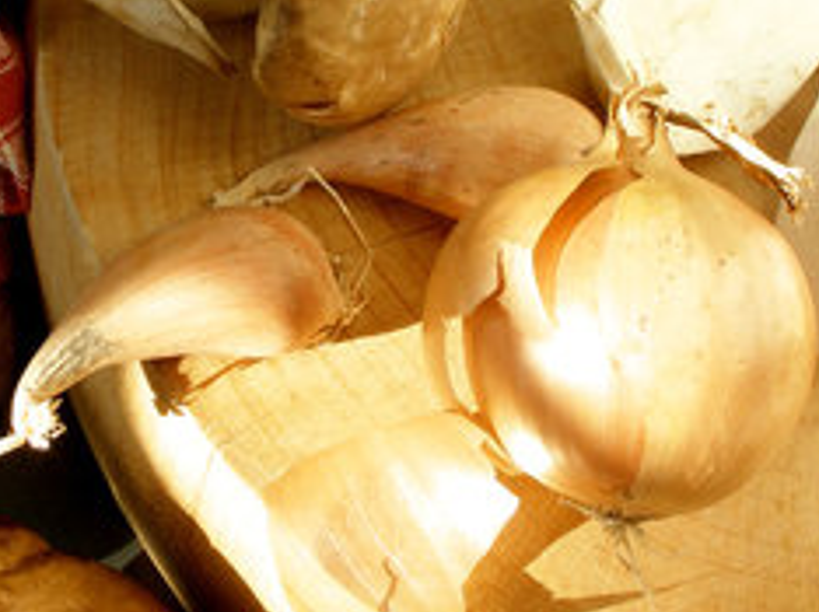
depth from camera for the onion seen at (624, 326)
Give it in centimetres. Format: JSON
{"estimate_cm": 39.9}
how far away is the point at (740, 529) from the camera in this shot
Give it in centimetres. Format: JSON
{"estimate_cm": 44.0}
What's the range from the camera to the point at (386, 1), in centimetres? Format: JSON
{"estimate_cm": 44.1}
